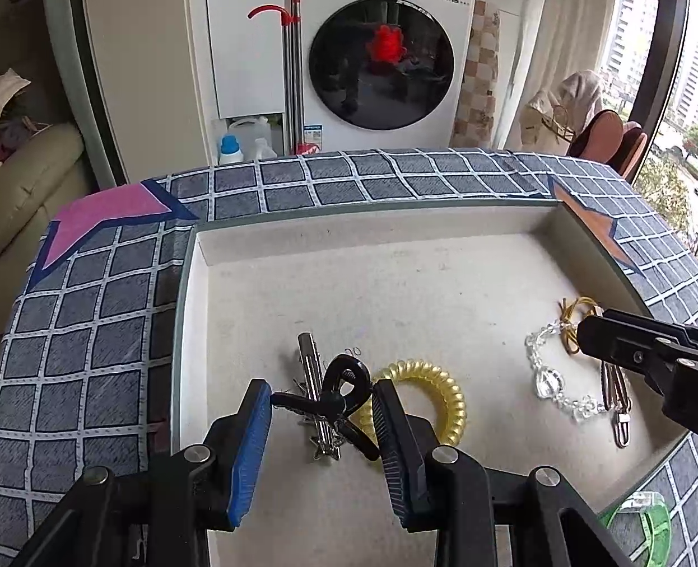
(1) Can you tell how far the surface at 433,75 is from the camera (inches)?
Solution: Approx. 40.1 inches
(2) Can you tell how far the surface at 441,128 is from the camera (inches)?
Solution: Approx. 46.8 inches
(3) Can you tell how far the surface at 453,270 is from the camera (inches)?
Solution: Approx. 9.0 inches
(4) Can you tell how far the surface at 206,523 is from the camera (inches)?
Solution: Approx. 2.2 inches
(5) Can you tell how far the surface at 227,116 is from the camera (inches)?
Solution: Approx. 41.2 inches
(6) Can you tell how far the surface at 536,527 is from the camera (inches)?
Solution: Approx. 2.0 inches
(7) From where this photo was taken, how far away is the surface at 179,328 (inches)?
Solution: Approx. 5.8 inches
